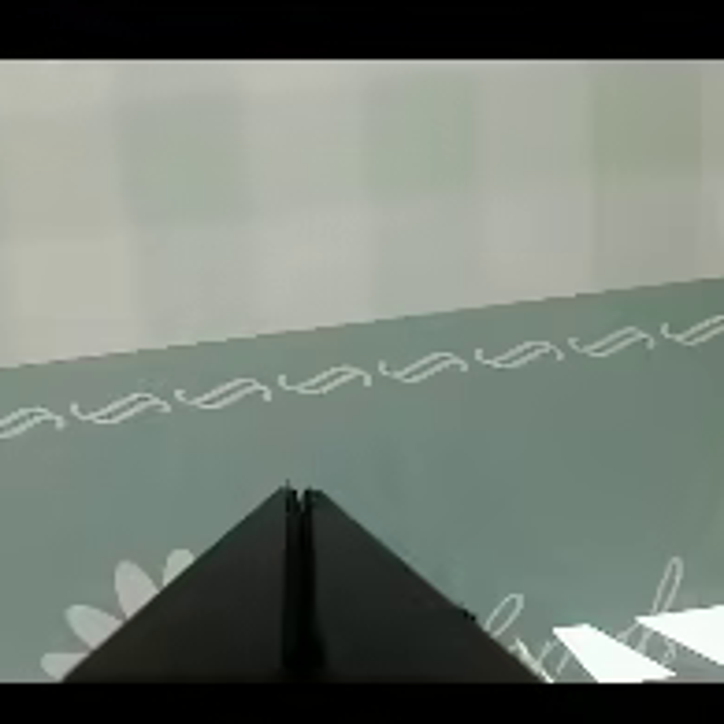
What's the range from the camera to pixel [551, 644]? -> Somewhere near 35.4 cm.
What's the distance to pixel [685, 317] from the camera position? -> 34.1 cm or so.
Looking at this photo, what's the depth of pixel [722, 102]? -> That's 32.9 cm.
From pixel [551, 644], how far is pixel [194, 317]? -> Around 19.0 cm, point to point.
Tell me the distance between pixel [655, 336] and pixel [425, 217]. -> My estimate is 10.0 cm.
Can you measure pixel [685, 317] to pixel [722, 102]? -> About 7.8 cm apart.
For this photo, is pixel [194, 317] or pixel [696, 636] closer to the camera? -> Closer: pixel [194, 317]
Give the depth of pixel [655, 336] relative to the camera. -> It's about 34.0 cm away.
